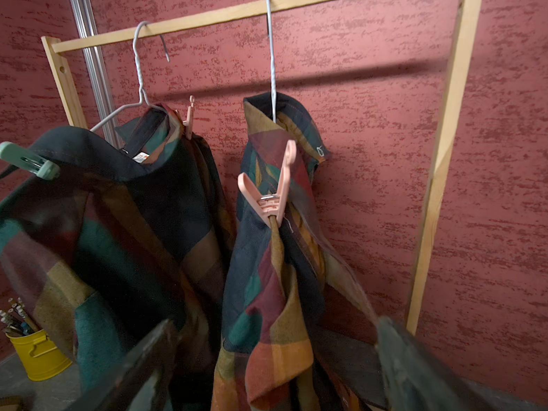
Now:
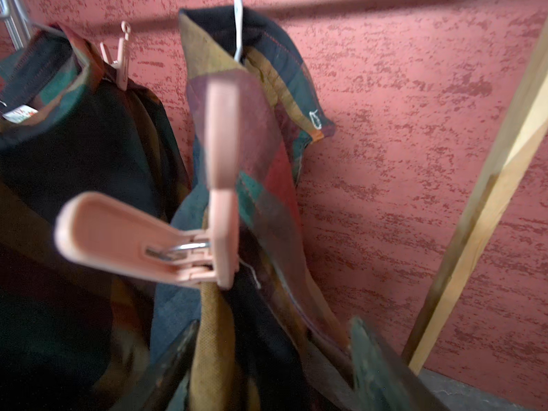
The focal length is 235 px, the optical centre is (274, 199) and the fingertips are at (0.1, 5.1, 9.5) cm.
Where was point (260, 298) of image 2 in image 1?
[293, 237]
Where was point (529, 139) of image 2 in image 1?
[445, 153]
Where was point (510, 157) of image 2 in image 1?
[437, 166]
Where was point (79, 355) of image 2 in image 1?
[171, 310]
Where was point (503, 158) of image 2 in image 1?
[434, 166]
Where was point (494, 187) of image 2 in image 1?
[432, 186]
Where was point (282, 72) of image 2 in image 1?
[299, 125]
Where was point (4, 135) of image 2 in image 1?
[145, 168]
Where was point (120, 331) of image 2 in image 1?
[189, 303]
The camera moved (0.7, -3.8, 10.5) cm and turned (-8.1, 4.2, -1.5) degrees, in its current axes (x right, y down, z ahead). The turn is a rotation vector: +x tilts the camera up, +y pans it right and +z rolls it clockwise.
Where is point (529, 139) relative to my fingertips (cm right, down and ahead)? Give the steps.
Same point in image 1: (445, 153)
Lens distortion: small
Without the rotation = (445, 153) rotated by (8.1, -4.2, 1.5) degrees = (427, 125)
Shift in x = 427 - 529 = -102 px
Pixels from centre = 427 - 274 = 153 px
Depth = (focal length * move right - pixels from centre * move ahead) / shift = (235 * 0.7 - 153 * 10.5) / (-102) = (164.5 - 1606.5) / (-102) = -1442 / (-102) = 14.1 cm
Right of the camera: about 15.4 cm
Down from the camera: about -3.4 cm
Offset = (right, down, depth) - fingertips = (15.4, -3.4, 14.1) - (0.1, 5.1, 9.5) = (15.3, -8.5, 4.6) cm
Between the fingers? no
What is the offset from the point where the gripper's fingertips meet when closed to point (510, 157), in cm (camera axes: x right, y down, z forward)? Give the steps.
Same point in image 1: (437, 166)
Lens distortion: small
Without the rotation = (437, 166) rotated by (8.1, -4.2, 1.5) degrees = (418, 138)
Shift in x = 418 - 510 = -92 px
Pixels from centre = 418 - 274 = 144 px
Depth = (focal length * move right - pixels from centre * move ahead) / shift = (235 * 0.7 - 144 * 10.5) / (-92) = (164.5 - 1512) / (-92) = -1347.5 / (-92) = 14.6 cm
Right of the camera: about 14.7 cm
Down from the camera: about -2.4 cm
Offset = (right, down, depth) - fingertips = (14.7, -2.4, 14.6) - (0.1, 5.1, 9.5) = (14.6, -7.5, 5.1) cm
Between the fingers? no
